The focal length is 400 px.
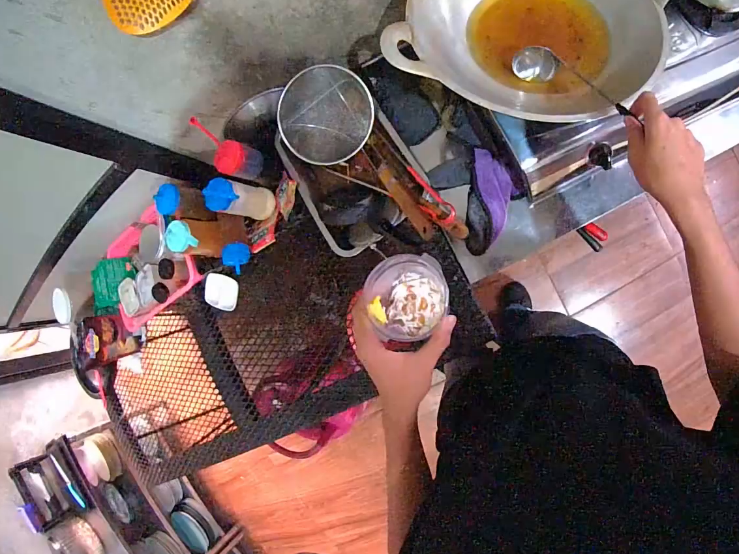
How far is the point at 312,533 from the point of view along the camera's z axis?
165.9cm

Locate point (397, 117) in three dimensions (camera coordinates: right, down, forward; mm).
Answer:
(44, -316, 760)

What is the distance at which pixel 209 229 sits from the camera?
80.1 cm

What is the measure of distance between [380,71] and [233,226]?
1.392ft

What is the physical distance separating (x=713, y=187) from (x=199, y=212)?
182.8 cm

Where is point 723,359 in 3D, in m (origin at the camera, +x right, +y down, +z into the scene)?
(0.350, 0.096, 0.285)

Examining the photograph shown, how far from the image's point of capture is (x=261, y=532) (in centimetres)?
172.2

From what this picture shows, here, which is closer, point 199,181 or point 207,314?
point 199,181

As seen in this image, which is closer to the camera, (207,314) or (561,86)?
(561,86)

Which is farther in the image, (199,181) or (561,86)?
(199,181)

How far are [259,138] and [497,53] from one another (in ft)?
1.651

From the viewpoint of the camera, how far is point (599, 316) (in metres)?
1.354

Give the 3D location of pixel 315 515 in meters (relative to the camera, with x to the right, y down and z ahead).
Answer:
(-0.335, 1.097, 1.650)

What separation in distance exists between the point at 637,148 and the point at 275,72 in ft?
2.135

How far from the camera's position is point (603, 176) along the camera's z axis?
25.73 inches

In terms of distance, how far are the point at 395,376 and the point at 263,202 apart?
521 millimetres

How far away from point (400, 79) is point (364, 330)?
53.1 centimetres

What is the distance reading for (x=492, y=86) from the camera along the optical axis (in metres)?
0.522

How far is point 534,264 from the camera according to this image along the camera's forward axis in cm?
141.6

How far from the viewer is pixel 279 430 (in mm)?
870

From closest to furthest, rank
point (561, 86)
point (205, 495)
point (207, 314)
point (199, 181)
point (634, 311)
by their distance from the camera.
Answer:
point (561, 86) < point (199, 181) < point (207, 314) < point (634, 311) < point (205, 495)

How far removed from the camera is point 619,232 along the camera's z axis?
1.262m

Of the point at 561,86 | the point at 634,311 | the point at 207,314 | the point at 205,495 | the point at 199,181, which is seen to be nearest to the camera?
the point at 561,86
